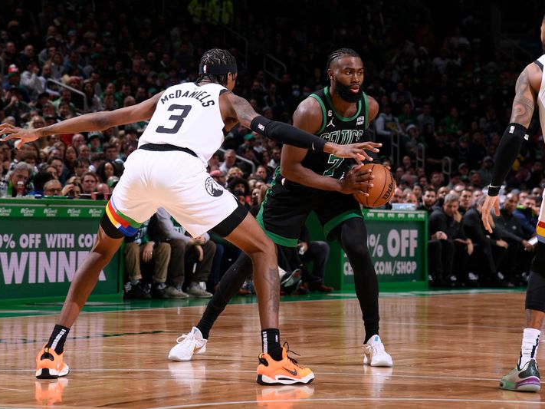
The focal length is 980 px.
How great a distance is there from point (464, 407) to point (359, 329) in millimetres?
4166

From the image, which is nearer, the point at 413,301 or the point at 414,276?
the point at 413,301

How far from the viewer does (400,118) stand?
2387 centimetres

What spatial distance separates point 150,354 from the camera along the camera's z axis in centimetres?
676

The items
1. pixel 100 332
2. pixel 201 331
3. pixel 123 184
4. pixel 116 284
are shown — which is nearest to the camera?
pixel 123 184

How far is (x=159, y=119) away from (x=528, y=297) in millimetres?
2328

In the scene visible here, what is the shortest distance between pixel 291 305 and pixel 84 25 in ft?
31.9

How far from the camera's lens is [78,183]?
40.8 feet

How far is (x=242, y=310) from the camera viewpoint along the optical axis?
10.8 m

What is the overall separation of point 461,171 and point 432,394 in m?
17.8

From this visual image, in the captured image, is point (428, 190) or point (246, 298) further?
point (428, 190)

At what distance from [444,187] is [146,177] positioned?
12717 mm

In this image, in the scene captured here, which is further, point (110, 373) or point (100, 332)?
point (100, 332)

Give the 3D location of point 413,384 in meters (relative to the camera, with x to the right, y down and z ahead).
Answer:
(0.78, 0.99, 5.41)

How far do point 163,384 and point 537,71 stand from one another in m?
2.69

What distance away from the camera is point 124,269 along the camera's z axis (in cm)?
1265

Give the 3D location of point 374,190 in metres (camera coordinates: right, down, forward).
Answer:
(0.66, -0.09, 6.39)

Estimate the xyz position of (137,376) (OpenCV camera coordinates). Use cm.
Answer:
(-77, 98, 562)

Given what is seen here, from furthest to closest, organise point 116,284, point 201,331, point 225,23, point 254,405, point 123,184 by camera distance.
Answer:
point 225,23
point 116,284
point 201,331
point 123,184
point 254,405

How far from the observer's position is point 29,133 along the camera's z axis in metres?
5.90

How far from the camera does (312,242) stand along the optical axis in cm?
1435

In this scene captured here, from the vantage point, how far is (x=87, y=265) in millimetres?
5839

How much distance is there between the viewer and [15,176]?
12.3 m
